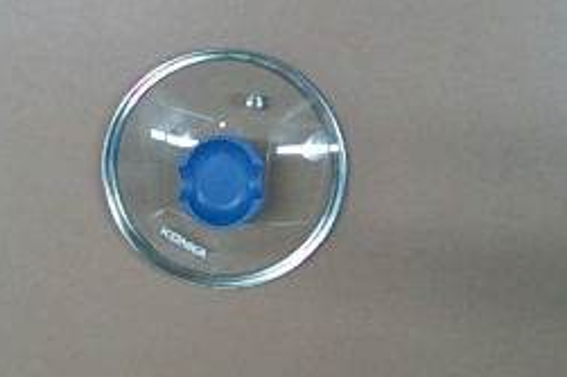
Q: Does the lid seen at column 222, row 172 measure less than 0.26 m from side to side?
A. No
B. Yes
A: B. Yes
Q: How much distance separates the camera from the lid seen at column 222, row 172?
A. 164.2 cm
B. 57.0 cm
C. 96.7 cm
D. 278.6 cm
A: B. 57.0 cm
